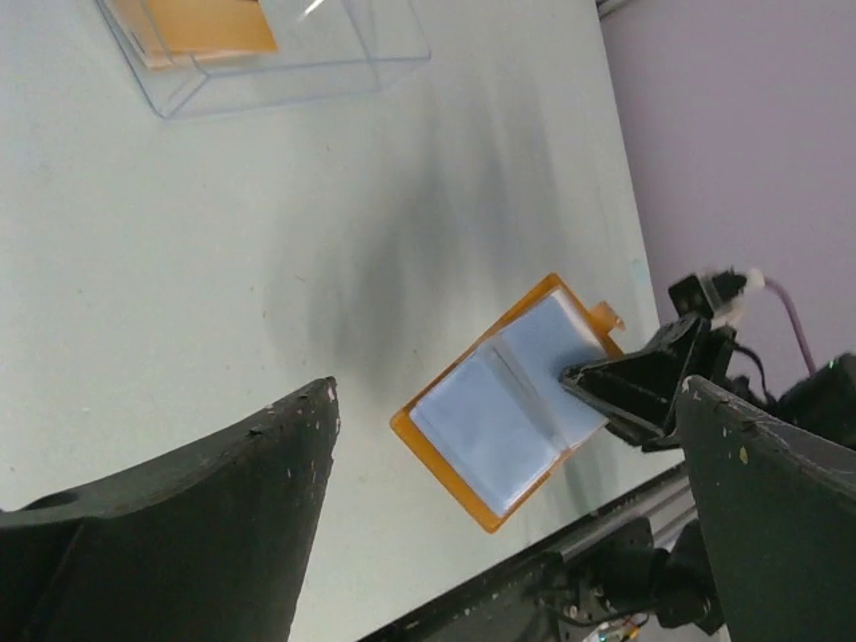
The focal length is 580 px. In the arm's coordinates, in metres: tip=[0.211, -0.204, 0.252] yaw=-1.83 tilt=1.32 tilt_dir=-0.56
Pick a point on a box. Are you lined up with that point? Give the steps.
Box: pixel (352, 46)
Where the gripper would land, going straight down: (155, 453)
Gap right in the image ≈ 0.087 m
Gap up in the image ≈ 0.329 m
Image right, in the arm's axes = (cos(yaw), sin(yaw)) = (cos(-1.83), sin(-1.83)) = (-0.256, -0.967)
Image up, in the arm's axes = (-sin(yaw), cos(yaw)) = (0.967, -0.256)
Move = gap right · image right + gap up · image up = 0.087 · (-0.256, -0.967) + 0.329 · (0.967, -0.256) = (0.296, -0.168) m
Target = tip + move = (0.211, -0.204) + (0.296, -0.168) = (0.507, -0.372) m
Distance to move = √(0.296² + (-0.168)²) = 0.340 m
Lined up (within 0.02 m)? 0.340 ≥ 0.02, so no
